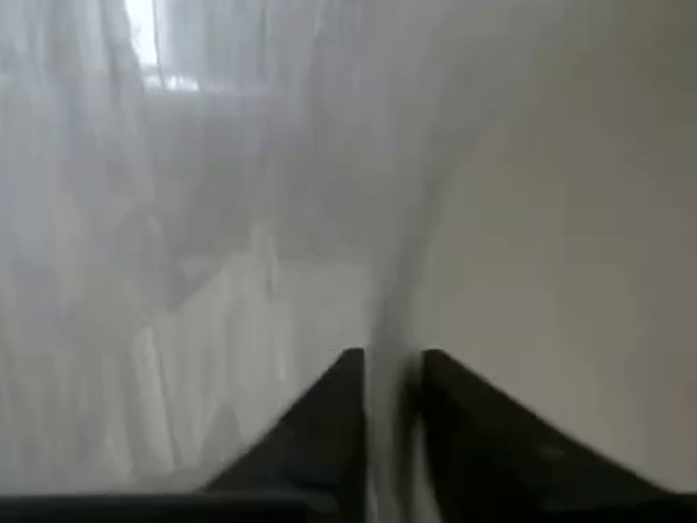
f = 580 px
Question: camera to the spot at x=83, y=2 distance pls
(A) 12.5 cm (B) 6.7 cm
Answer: (A)

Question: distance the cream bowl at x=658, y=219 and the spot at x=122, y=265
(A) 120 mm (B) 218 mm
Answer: (A)

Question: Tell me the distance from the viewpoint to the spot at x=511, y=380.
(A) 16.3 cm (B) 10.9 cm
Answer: (B)

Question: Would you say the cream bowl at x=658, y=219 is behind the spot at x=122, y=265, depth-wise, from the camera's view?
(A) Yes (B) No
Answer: (B)

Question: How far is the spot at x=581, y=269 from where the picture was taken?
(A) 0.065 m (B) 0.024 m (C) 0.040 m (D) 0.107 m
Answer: (D)

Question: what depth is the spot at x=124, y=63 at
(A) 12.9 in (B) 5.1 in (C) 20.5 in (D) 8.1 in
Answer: (B)

